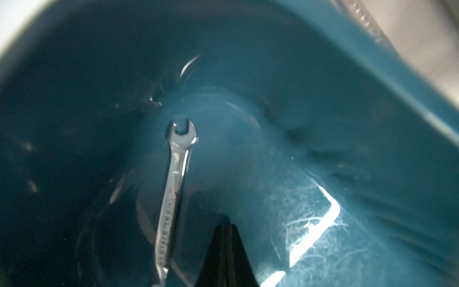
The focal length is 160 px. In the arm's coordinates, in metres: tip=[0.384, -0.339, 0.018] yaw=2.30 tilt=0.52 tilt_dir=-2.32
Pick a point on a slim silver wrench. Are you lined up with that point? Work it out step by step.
Slim silver wrench: pixel (177, 178)
Going straight down, the gripper lands at: (227, 231)
Gap right in the image ≈ -0.030 m
Gap up in the image ≈ 0.029 m
Image right, in the arm's axes = (cos(yaw), sin(yaw)) = (cos(2.30), sin(2.30)) = (-0.666, 0.746)
Image up, in the arm's axes = (-sin(yaw), cos(yaw)) = (-0.746, -0.666)
Move = gap right * image right + gap up * image up = -0.030 * (-0.666, 0.746) + 0.029 * (-0.746, -0.666) = (-0.002, -0.042) m
Goal = tip + move = (0.384, -0.339) + (-0.002, -0.042) = (0.382, -0.381) m
Distance to move = sqrt((-0.002)^2 + (-0.042)^2) = 0.042 m
Lined up (within 0.02 m)? 0.042 >= 0.02, so no
